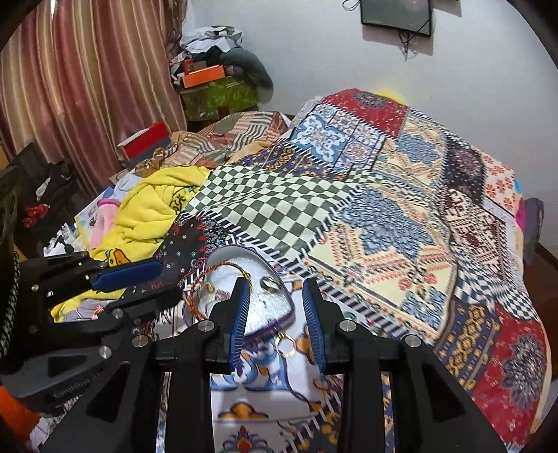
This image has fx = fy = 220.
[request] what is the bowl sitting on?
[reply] a patterned patchwork-style bed cover
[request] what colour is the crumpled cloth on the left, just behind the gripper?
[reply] it's yellow.
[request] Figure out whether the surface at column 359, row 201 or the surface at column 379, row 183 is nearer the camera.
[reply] The surface at column 359, row 201.
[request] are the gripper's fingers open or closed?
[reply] the gripper is open, with a gap between its fingers.
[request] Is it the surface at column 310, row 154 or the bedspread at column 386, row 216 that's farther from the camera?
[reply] The surface at column 310, row 154.
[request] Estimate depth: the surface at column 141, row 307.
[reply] 10.6 cm.
